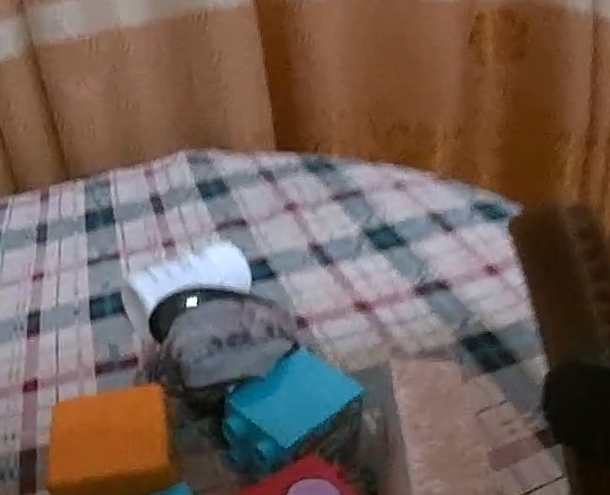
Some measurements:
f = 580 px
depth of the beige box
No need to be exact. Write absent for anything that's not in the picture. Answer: About 15 cm.
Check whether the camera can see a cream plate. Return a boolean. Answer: False
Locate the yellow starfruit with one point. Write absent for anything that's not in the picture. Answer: absent
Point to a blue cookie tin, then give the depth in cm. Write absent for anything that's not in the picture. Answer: absent
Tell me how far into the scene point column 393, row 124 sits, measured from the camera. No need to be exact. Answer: About 66 cm.
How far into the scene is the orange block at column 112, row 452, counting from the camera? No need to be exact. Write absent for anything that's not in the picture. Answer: About 16 cm.
